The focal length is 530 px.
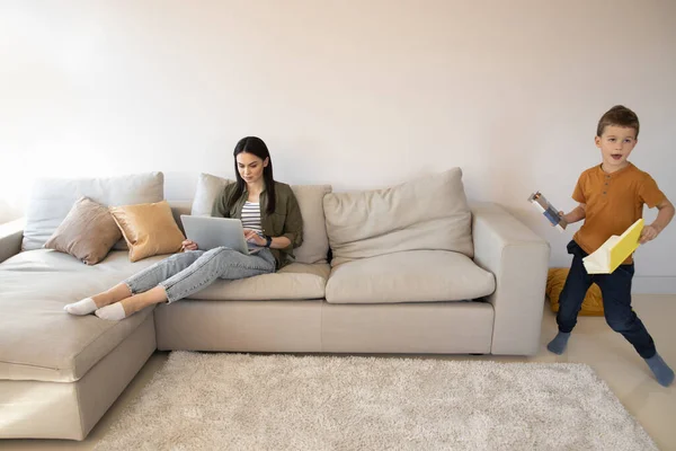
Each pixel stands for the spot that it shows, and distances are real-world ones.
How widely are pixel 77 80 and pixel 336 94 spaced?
1.67 m

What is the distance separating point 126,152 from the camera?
3482 millimetres

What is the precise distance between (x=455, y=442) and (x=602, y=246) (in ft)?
3.43

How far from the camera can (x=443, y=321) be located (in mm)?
2635

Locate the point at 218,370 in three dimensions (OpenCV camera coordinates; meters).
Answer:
(-0.58, 0.70, 2.55)

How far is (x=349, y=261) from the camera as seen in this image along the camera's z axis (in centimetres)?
307

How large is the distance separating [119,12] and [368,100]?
1.64 metres

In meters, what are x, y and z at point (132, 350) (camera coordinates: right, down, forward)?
(-0.95, 0.57, 2.43)

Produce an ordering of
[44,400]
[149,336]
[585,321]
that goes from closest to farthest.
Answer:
[44,400], [149,336], [585,321]

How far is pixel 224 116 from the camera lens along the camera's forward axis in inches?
134

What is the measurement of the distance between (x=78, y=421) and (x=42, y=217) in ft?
5.14

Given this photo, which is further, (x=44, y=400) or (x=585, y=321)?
(x=585, y=321)

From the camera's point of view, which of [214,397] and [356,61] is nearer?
[214,397]

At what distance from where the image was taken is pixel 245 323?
2.68 m

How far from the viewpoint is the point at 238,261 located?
268 centimetres

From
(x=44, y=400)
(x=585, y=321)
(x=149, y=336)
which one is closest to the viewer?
(x=44, y=400)

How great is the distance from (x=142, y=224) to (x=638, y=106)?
3107 millimetres

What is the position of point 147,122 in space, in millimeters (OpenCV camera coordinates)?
(-1240, -669, 3428)

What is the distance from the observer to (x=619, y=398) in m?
2.37

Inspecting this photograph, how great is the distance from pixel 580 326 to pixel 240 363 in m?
1.98

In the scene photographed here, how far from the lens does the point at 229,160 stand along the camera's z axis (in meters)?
3.47

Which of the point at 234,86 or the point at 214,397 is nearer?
the point at 214,397

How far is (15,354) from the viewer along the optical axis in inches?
77.1
